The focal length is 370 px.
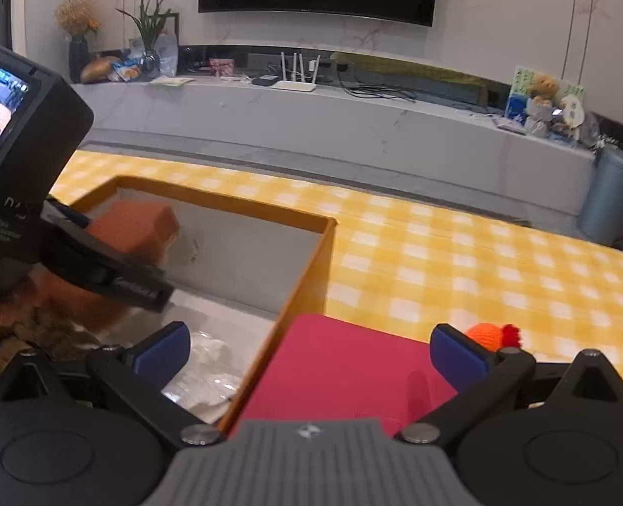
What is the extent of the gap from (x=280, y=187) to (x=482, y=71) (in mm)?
1519

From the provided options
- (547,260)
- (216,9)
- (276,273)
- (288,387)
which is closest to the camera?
(288,387)

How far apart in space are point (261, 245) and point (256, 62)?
6.090 feet

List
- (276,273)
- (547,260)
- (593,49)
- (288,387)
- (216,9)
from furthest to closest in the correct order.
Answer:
1. (216,9)
2. (593,49)
3. (547,260)
4. (276,273)
5. (288,387)

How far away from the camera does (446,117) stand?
1.50 meters

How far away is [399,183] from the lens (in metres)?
1.57

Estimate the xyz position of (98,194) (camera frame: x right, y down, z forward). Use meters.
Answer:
(-0.188, -0.050, 0.290)

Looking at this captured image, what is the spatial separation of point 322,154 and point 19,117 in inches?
67.47

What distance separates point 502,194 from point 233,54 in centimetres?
158.4

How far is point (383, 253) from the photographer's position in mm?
435

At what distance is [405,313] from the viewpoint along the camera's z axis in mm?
355

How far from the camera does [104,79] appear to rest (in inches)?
75.70

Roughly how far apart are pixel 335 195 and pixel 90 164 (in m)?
0.45

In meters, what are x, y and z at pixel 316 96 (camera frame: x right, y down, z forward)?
(0.019, -0.709, 1.607)

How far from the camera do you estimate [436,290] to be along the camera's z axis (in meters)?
0.39

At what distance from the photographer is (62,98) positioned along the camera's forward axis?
112 millimetres

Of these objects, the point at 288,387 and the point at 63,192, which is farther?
the point at 63,192

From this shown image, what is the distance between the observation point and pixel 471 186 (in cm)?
161.2

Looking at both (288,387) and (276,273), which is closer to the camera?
(288,387)

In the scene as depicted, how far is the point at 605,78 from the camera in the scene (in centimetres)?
129.5

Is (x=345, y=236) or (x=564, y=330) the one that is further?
(x=345, y=236)

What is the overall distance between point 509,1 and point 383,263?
1.69 meters

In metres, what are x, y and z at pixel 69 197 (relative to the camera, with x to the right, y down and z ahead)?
(-0.376, -0.083, 0.493)
